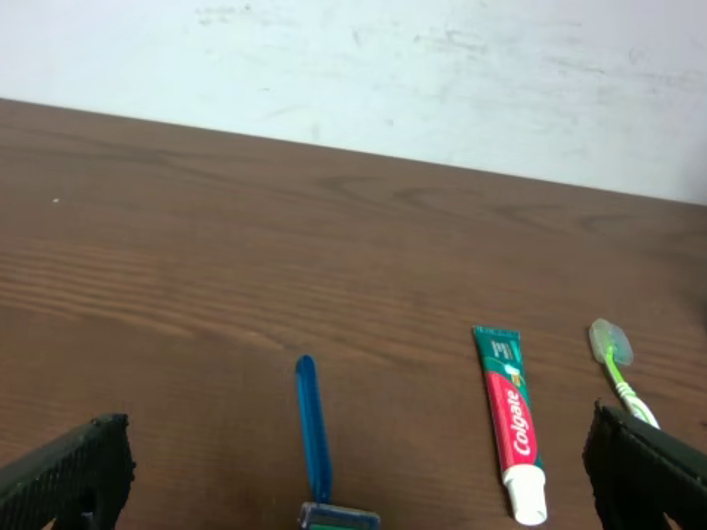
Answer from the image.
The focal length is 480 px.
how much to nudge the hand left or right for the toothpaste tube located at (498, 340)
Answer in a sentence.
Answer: The left-right offset of the toothpaste tube with respect to the end effector is 10.6 centimeters right.
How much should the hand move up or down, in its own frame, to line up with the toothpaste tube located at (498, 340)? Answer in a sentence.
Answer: In the gripper's frame, the vertical correction needed to align with the toothpaste tube located at (498, 340) is 12.5 centimeters down.
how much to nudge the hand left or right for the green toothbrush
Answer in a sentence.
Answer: The left-right offset of the green toothbrush with respect to the end effector is 19.2 centimeters right.
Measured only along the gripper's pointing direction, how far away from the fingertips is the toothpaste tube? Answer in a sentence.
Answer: The forward distance from the fingertips along the gripper's axis to the toothpaste tube is 21.2 centimeters.
